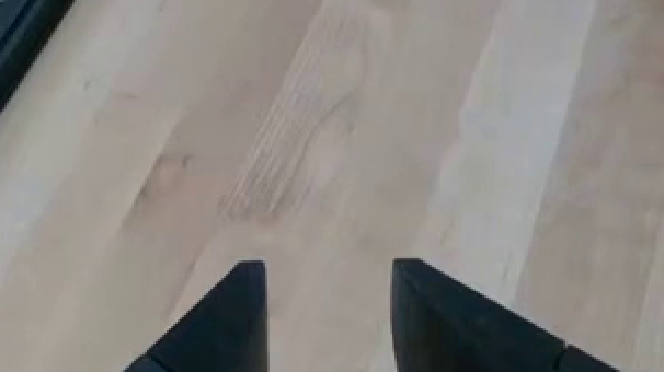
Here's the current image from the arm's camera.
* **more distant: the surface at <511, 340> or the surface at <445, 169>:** The surface at <445, 169>
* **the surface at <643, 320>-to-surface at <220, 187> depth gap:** 57mm
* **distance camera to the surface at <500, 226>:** 312mm
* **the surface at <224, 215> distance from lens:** 335mm
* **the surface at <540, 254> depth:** 303mm
